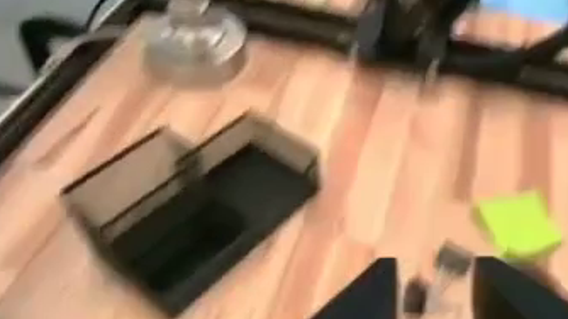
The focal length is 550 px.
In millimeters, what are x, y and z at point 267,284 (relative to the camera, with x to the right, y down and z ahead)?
(-14, 117, 521)

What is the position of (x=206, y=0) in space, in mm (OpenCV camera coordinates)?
(-90, -191, 702)

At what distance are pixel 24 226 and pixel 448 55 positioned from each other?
0.54 meters

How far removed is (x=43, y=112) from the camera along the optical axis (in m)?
0.69

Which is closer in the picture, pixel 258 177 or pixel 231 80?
pixel 258 177

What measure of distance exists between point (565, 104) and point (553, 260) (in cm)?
26.4

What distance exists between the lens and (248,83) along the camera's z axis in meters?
0.72

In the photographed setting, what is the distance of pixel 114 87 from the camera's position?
2.363ft

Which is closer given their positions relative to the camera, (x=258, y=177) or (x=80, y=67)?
(x=258, y=177)

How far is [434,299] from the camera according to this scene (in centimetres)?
49.9

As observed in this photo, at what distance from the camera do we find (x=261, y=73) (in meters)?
0.74

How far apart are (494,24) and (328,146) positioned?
362 mm

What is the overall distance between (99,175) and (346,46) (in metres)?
0.38

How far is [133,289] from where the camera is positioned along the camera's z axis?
20.50 inches

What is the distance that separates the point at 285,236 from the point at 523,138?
0.32 meters

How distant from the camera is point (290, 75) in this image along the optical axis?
2.406 ft

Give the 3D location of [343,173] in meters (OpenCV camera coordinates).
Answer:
(0.068, 0.016, 0.614)

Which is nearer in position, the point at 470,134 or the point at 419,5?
the point at 419,5

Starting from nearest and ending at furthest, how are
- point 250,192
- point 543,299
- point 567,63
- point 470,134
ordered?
point 543,299
point 250,192
point 470,134
point 567,63

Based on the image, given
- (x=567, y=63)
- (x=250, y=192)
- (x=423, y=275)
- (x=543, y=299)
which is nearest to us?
(x=543, y=299)

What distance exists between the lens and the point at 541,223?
550mm

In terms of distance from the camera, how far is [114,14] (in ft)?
2.58
